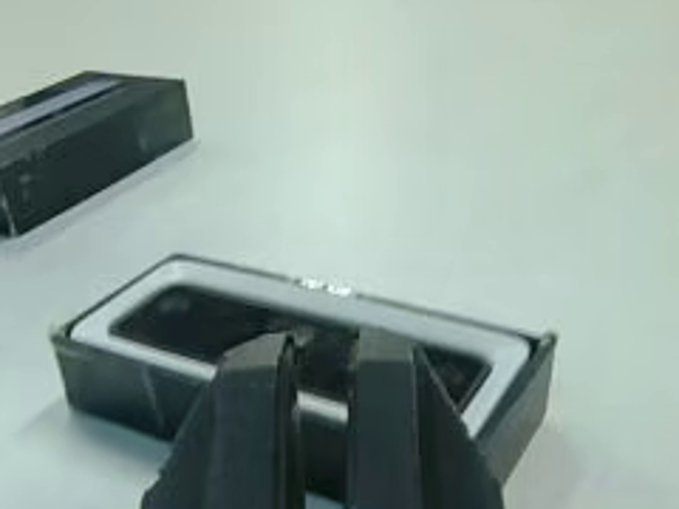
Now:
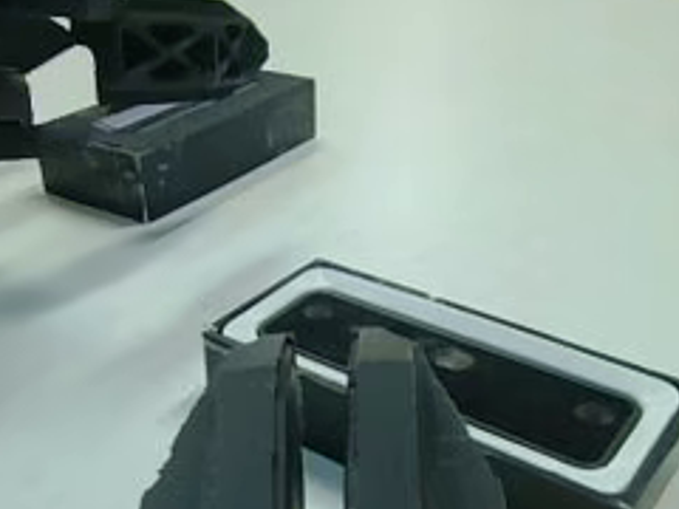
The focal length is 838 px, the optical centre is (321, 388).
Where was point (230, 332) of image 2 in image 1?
[79, 334]
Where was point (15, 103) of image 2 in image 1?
moved
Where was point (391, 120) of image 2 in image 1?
[271, 114]
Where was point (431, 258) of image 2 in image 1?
[305, 244]
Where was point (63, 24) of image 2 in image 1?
moved
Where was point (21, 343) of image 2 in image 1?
out of view
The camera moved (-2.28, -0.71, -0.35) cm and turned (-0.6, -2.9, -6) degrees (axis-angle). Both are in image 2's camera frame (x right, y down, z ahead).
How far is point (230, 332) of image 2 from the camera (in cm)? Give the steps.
Same point in image 1: (79, 334)
Lens distortion: small
With the camera's turn undone = (79, 334) rotated by (0.6, 2.9, 6) degrees = (131, 303)
Shift in x = 131 − 230 = -99 px
Pixels from centre = 131 − 321 = -190 px
Depth = (focal length × move right − pixels from centre × move ahead) ÷ shift = (838 × (-2.28) − (-190) × (-0.35)) ÷ (-99) = (-1910.64 − 66.5) ÷ (-99) = -1977.14 ÷ (-99) = 20.0 cm
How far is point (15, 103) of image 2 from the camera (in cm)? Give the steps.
Same point in image 1: it moved, so can't triangulate
Depth by eye ≈ 24.9 cm
